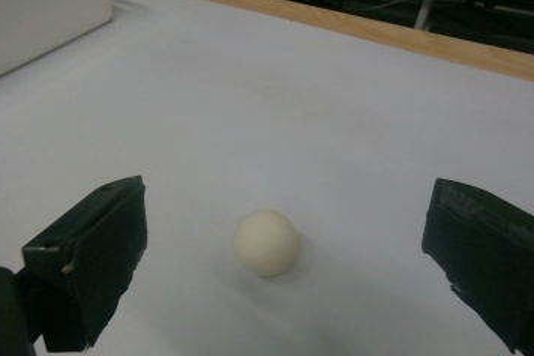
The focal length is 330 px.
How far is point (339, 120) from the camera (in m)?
0.300
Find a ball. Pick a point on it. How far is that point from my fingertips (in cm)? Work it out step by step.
Where the fingertips would meet: pixel (277, 194), depth ≈ 11.2 cm
Ball: pixel (264, 244), depth ≈ 18.6 cm
Ahead = object depth - fingertip depth = 18.6 - 11.2 = 7.4 cm
Right of the fingertips ≈ -0.1 cm
Down from the fingertips ≈ 3.2 cm
Distance = √(ahead² + right² + down²) = √(7.4² + (-0.1)² + 3.2²) = 8.1 cm
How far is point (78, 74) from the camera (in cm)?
37.3
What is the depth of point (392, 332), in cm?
18.4
